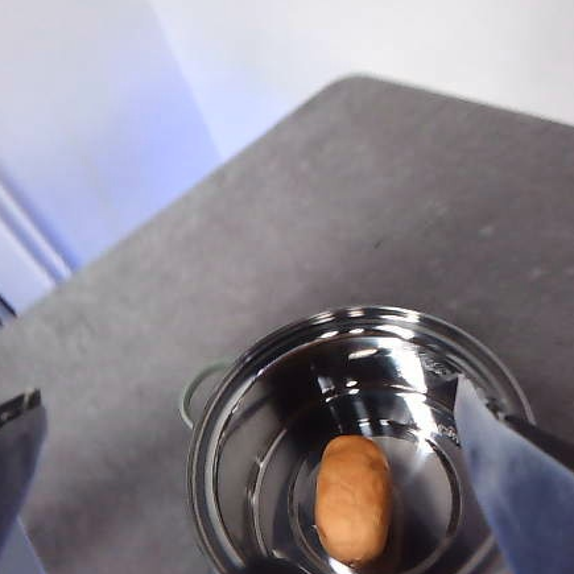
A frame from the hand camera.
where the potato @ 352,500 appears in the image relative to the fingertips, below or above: below
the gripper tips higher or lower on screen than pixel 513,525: higher
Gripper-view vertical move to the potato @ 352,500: down
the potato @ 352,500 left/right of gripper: right
